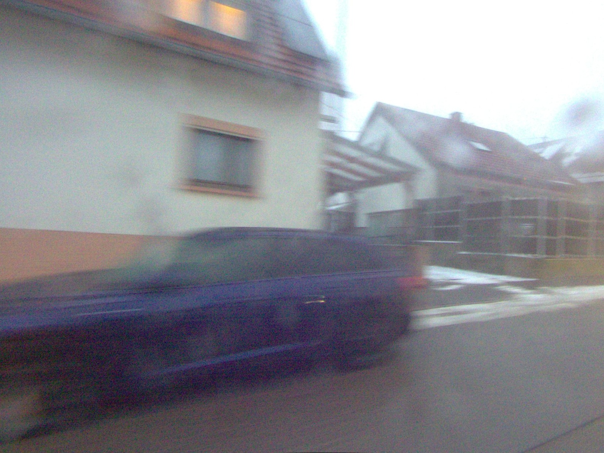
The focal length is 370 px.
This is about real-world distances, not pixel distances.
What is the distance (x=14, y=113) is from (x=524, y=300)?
32.3 feet

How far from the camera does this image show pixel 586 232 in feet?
40.1

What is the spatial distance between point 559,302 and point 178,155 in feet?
27.1

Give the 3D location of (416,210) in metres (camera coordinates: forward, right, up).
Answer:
(16.14, 5.04, 0.68)

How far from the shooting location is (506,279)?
9727 millimetres

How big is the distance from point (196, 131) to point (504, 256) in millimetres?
9760

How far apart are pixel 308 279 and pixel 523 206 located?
1056 centimetres

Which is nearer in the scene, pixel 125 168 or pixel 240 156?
pixel 125 168

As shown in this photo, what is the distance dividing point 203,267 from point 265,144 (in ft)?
17.0

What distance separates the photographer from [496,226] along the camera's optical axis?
12.0 meters

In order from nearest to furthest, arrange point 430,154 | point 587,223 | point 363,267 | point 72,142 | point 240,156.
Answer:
1. point 363,267
2. point 72,142
3. point 240,156
4. point 587,223
5. point 430,154

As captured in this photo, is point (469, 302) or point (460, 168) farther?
point (460, 168)

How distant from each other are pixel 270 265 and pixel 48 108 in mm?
5366

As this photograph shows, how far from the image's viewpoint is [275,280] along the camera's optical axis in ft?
11.5

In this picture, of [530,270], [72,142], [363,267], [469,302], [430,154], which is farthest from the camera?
[430,154]

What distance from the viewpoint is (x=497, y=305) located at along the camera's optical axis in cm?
692

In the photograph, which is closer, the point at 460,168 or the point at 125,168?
the point at 125,168

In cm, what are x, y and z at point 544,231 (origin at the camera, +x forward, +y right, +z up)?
(1129, 768, -15)

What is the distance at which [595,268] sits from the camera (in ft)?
39.9

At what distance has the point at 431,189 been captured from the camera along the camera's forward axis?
53.8 ft

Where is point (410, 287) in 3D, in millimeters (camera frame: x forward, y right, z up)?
(4331, 1283, -693)

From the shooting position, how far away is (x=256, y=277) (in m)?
3.43

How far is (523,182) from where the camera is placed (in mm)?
18443
